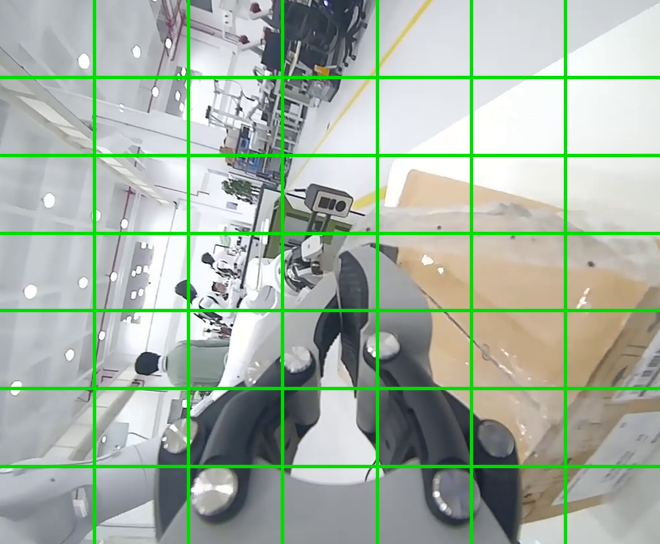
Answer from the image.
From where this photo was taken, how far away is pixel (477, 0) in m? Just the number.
1.73

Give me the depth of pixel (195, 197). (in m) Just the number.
6.85

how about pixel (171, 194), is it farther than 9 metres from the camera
no

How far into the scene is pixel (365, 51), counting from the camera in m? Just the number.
3.56

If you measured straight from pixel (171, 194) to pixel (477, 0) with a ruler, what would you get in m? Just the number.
6.71

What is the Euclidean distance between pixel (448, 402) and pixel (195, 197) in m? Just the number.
7.55

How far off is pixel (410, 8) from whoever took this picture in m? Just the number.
2.62

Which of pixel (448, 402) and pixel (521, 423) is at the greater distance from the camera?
pixel (521, 423)

